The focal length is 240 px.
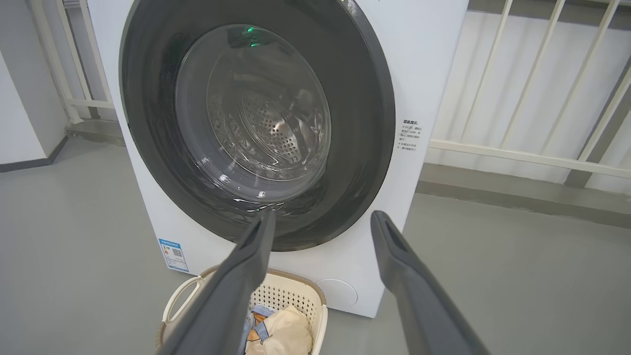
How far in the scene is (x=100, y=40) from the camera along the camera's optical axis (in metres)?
0.399

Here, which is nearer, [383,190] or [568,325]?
[383,190]

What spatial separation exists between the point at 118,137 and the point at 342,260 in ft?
4.940

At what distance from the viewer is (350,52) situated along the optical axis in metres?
0.292

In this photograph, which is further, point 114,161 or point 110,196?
point 114,161

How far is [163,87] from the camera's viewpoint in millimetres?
410

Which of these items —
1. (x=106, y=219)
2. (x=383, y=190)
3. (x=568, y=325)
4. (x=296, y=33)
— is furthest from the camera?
(x=106, y=219)

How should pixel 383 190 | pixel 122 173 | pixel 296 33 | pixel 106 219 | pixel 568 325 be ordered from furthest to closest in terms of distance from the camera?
pixel 122 173
pixel 106 219
pixel 568 325
pixel 383 190
pixel 296 33

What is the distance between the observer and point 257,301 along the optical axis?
56.8cm

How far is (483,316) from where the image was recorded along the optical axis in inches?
23.42

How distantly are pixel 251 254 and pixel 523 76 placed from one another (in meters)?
1.317

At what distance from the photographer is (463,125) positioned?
1.120 metres

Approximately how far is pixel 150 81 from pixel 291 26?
265 millimetres

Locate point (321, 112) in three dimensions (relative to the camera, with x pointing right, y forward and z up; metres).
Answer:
(0.010, 0.383, 0.100)

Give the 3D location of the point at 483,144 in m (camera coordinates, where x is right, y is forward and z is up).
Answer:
(0.787, 1.123, 0.148)

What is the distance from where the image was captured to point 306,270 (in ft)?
1.754

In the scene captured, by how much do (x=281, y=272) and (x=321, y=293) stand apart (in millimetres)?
109

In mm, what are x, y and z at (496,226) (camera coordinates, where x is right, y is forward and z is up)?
(711, 938, -200)

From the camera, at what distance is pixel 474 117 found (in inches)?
42.71

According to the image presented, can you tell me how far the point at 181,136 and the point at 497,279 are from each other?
91.5 centimetres

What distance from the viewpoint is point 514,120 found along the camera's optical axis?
3.302ft

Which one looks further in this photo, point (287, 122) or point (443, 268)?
point (443, 268)

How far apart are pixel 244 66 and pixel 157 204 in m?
0.381
